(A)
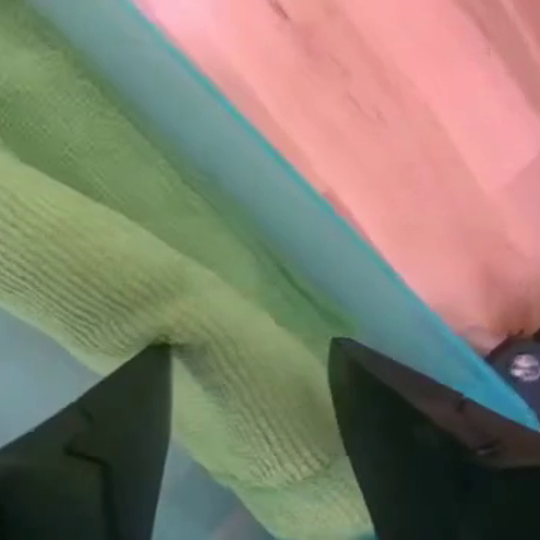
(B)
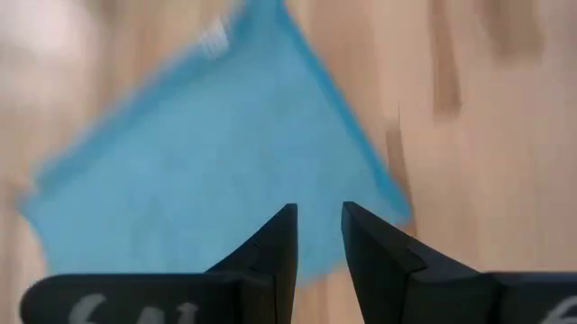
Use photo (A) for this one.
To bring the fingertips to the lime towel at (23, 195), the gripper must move 5.1 centimeters left, 3.4 centimeters up and 1.1 centimeters forward.
